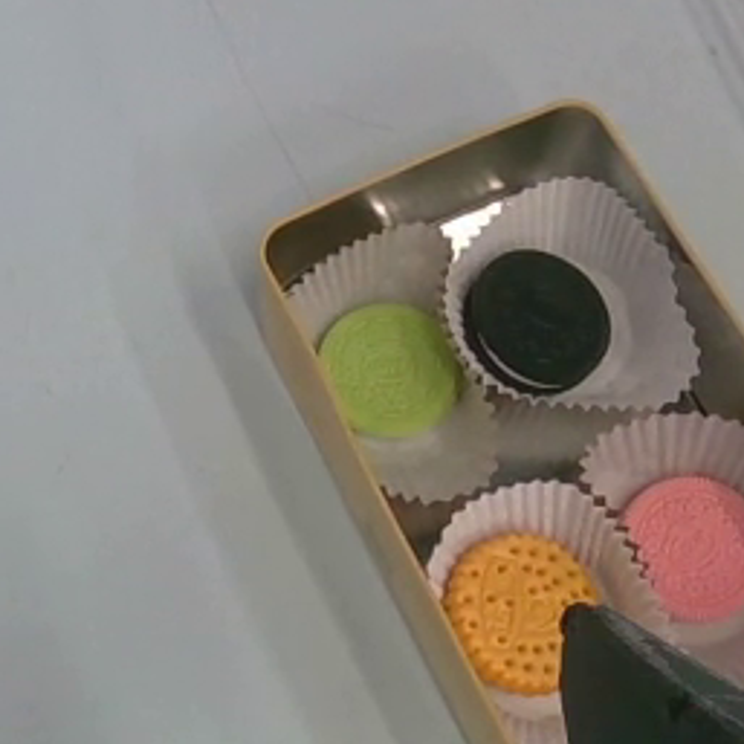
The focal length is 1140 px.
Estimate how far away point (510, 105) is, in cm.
39.3
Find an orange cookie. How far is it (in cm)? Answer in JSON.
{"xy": [519, 609], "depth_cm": 32.4}
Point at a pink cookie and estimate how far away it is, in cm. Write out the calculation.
Location: (696, 548)
Endpoints: (670, 479), (740, 619)
Span in pixels = sqrt((740 - 670)^2 + (619 - 479)^2) = 157 px
Real span ≈ 4.5 cm
Depth = focal length * real span / span in pixels = 1140 * 4.5 / 157 = 32.7 cm
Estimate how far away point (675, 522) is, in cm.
33.6
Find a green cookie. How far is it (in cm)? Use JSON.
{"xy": [386, 369], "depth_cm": 35.4}
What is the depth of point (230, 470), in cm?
35.7
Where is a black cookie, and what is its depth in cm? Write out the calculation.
Location: (542, 311)
Endpoints: (484, 268), (588, 372)
Span in pixels = sqrt((588 - 484)^2 + (372 - 268)^2) = 147 px
Real span ≈ 4.5 cm
Depth = focal length * real span / span in pixels = 1140 * 4.5 / 147 = 34.9 cm
